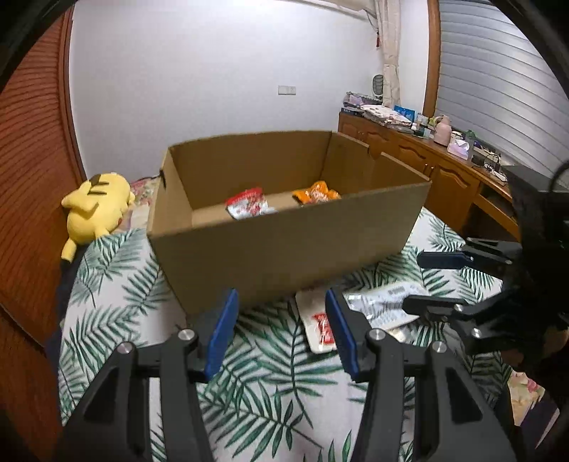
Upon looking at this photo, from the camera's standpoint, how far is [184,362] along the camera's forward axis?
6.1 cm

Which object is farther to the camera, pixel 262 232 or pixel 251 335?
pixel 251 335

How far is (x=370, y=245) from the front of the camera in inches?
9.51

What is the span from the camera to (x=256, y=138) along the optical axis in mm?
342

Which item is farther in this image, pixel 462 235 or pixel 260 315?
pixel 462 235

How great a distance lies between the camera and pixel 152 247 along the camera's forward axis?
0.13 meters

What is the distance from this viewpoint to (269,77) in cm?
154.7

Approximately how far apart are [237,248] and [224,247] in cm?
1.0

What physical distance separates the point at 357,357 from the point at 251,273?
12.7 centimetres

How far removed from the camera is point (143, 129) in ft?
4.62

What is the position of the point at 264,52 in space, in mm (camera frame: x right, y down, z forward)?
(-158, -1567, 1370)

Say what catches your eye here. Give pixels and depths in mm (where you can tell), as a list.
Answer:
- orange snack packet [317,192]: 395 mm
- red-and-white snack packet [249,206]: 361 mm
- bed cover [117,302]: 208 mm
- red label [320,327]: 199 mm
- open cardboard box [285,245]: 177 mm
- wooden headboard [32,177]

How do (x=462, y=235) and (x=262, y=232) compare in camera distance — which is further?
(x=462, y=235)

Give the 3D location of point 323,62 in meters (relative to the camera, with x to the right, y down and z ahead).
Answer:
(0.394, -1.662, 1.571)

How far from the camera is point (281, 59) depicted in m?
1.46

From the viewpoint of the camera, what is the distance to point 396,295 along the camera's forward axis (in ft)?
0.74

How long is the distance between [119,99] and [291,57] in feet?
5.00

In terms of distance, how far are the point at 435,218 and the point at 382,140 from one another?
4.886 feet
